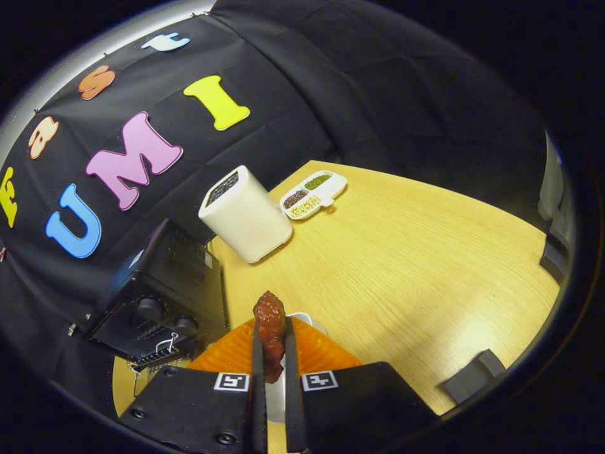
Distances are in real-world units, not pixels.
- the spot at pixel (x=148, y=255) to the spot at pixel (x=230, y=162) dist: 0.604 meters
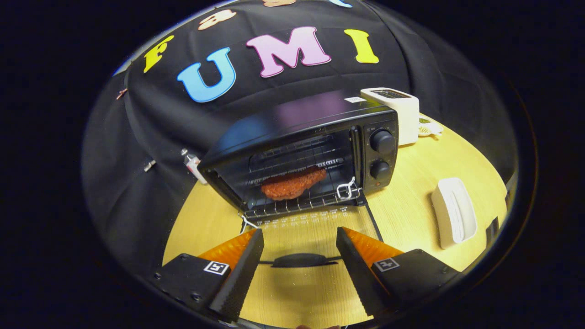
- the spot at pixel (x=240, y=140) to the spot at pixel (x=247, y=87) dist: 0.568 meters
